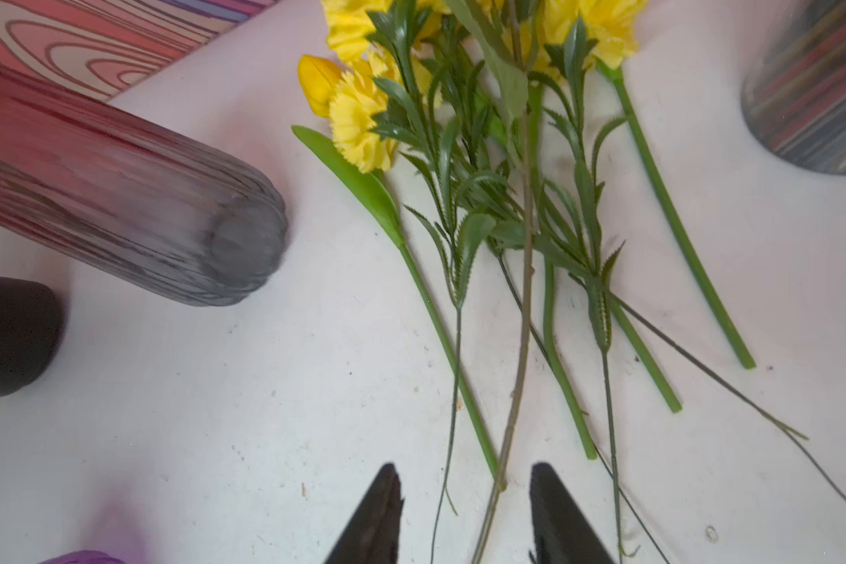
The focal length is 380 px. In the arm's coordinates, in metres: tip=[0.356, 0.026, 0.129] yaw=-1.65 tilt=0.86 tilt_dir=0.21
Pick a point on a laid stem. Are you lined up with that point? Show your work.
Laid stem: at (613, 75)
Where the gripper would land if it went straight down: (534, 449)
Offset right in the picture ≈ 0.061 m
Offset up in the picture ≈ 0.193 m
Picture right, in the arm's axes = (cos(yaw), sin(yaw)) = (cos(-1.65), sin(-1.65)) = (-0.079, -0.997)
Picture up, in the arm's axes = (-sin(yaw), cos(yaw)) = (0.997, -0.079)
Move = offset right * picture right + offset up * picture up = 0.061 * (-0.079, -0.997) + 0.193 * (0.997, -0.079) = (0.188, -0.076) m
New position = tip + move = (0.356, 0.026) + (0.188, -0.076) = (0.544, -0.050) m
Length of the move = sqrt(0.188^2 + (-0.076)^2) = 0.203 m
Lined up (within 0.02 m)? 0.203 >= 0.02, so no
